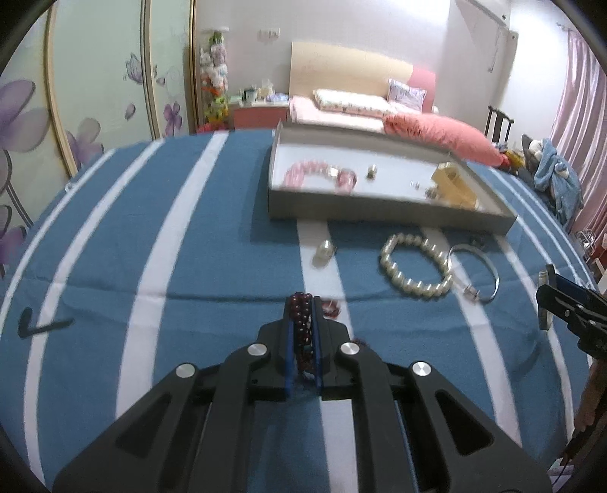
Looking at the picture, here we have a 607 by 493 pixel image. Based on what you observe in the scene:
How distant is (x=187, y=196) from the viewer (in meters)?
0.232

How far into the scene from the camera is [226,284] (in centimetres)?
16.1

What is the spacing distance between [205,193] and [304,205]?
116 mm

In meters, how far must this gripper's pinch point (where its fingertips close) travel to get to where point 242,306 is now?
0.046

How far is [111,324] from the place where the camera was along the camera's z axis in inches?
4.85

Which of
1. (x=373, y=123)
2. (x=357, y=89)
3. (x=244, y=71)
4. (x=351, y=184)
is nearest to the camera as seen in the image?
(x=351, y=184)

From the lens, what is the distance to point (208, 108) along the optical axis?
1.648m

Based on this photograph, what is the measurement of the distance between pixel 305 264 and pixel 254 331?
6.7 cm

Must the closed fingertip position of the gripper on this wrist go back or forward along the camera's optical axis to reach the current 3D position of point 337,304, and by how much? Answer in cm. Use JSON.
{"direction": "forward", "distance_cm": 2.7}

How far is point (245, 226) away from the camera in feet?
0.671

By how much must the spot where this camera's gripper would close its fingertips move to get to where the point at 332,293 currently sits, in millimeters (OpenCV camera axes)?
(21, -2, 34)

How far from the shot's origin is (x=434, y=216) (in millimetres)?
213

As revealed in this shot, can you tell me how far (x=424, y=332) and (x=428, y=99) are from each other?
101.17 inches

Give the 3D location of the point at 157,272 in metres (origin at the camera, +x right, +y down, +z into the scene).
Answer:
(-0.117, 0.020, 0.161)

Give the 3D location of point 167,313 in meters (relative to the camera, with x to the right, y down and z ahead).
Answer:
(-0.095, 0.046, 0.139)

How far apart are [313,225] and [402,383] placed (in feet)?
0.545

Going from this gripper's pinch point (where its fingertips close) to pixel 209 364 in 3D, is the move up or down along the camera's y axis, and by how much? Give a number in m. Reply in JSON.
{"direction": "down", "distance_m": 0.036}

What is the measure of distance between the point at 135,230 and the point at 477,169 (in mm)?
632

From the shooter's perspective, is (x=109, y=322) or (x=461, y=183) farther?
(x=461, y=183)

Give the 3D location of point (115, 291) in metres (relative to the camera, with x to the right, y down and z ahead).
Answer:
(-0.154, 0.036, 0.142)

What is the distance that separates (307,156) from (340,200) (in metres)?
0.147

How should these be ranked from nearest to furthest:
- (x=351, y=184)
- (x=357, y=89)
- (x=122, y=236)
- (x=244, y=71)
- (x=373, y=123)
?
1. (x=122, y=236)
2. (x=351, y=184)
3. (x=373, y=123)
4. (x=244, y=71)
5. (x=357, y=89)

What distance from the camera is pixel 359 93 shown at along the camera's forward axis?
1781mm

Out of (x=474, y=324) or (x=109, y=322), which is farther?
(x=474, y=324)

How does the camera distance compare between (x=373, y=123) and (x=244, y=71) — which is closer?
(x=373, y=123)

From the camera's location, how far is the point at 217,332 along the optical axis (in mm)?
136

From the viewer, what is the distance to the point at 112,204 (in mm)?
216
